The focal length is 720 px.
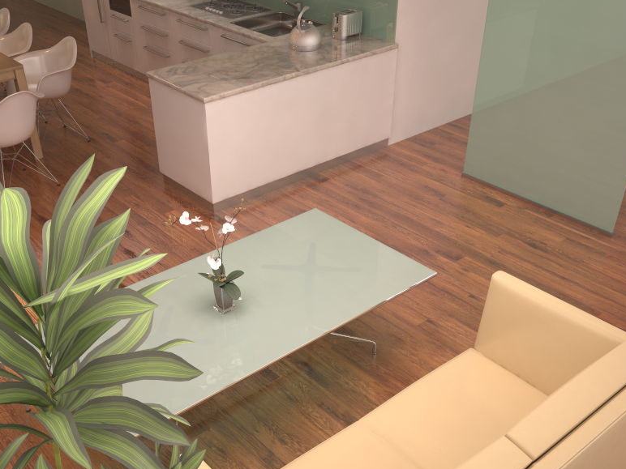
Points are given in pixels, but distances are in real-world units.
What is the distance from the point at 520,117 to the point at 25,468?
4.12 metres

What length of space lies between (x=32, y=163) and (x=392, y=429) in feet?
13.3

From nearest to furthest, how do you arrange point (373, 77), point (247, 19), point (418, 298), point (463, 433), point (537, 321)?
point (463, 433)
point (537, 321)
point (418, 298)
point (373, 77)
point (247, 19)

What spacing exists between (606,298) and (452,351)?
116 centimetres

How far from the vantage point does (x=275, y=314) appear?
338cm

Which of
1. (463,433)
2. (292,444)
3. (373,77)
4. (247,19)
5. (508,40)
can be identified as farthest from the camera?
(247,19)

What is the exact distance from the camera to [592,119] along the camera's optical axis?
5.02 metres

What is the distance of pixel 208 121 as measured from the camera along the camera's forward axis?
5.06 metres

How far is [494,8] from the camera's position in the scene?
5330 mm

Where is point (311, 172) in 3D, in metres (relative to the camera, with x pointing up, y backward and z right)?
(0.51, -5.99, -0.01)

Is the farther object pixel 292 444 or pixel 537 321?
pixel 292 444

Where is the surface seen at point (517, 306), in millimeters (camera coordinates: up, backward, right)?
(-321, -3193, 904)

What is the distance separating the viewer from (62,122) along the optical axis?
685cm

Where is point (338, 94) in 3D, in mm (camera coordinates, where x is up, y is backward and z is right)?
(1101, -5828, 199)

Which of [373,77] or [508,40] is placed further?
[373,77]

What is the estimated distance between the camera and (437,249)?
16.4 ft

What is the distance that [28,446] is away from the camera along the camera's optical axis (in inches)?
132

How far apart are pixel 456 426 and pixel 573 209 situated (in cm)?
288

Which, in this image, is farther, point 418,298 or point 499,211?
point 499,211

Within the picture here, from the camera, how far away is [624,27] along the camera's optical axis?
4.68m

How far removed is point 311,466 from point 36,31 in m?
8.75

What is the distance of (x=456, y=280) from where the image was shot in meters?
4.67

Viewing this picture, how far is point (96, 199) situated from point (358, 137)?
483 cm
